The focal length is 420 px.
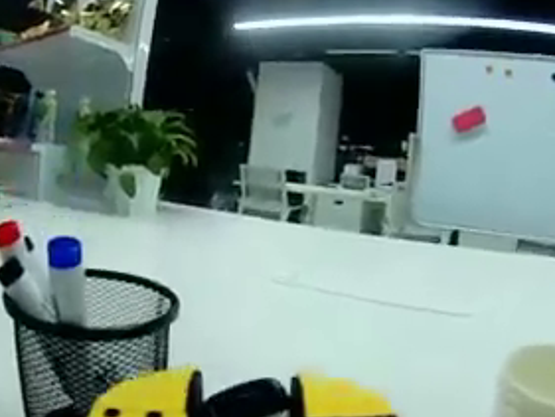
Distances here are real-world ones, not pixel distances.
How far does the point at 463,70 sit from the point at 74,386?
1.410 metres

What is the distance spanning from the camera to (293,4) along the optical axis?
3973 mm

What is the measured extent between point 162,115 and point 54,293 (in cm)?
97.1

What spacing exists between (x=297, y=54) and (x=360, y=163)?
1.801 m

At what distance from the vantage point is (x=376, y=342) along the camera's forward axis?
0.416 meters

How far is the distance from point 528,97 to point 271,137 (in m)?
4.827

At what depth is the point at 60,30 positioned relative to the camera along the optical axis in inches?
42.94

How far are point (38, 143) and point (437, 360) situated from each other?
117.7cm

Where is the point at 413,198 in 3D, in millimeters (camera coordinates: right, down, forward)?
(456, -28, 1345)

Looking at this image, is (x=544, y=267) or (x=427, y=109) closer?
(x=544, y=267)

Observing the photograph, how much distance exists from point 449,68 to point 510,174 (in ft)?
1.345

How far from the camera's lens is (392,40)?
5.001 meters

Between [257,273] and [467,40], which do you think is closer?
[257,273]

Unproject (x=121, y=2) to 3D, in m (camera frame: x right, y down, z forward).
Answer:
(-0.551, -0.725, 1.275)

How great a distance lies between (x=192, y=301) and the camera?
1.609 ft

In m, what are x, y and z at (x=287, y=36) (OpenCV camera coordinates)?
(0.153, -2.293, 5.247)

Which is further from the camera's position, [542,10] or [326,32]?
[326,32]

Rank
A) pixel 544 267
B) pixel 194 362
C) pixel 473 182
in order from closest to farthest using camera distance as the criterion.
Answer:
pixel 194 362
pixel 544 267
pixel 473 182

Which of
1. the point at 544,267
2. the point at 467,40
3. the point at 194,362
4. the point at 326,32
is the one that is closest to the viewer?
the point at 194,362

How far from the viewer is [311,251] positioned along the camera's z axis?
877mm

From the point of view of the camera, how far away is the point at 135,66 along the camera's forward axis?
4.432 feet

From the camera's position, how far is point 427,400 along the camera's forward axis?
11.65 inches

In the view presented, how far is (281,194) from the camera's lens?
3.544 m
